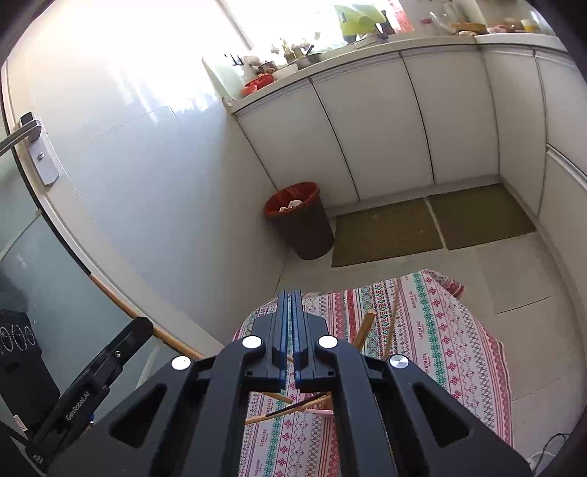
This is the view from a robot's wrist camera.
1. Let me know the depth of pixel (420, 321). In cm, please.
Its depth is about 37.9 cm.
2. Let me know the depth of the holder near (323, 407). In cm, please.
Its depth is about 27.1 cm.
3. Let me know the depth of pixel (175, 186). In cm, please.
Its depth is about 63.3 cm.
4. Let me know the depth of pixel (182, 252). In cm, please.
Its depth is about 62.9 cm.
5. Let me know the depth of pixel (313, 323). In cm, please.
Its depth is about 9.1 cm.
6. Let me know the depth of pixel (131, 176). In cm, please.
Its depth is about 49.2 cm.
